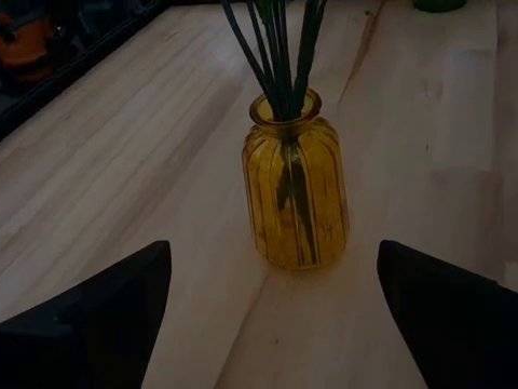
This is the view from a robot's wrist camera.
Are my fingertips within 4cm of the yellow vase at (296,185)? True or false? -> False.
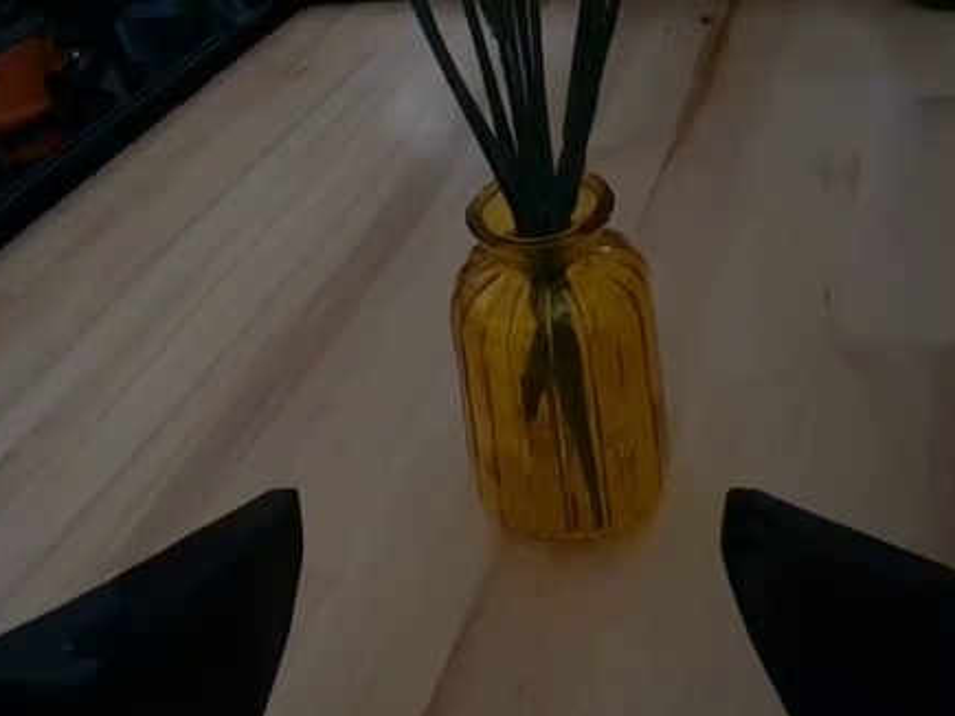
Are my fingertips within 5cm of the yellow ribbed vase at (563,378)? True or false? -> False.
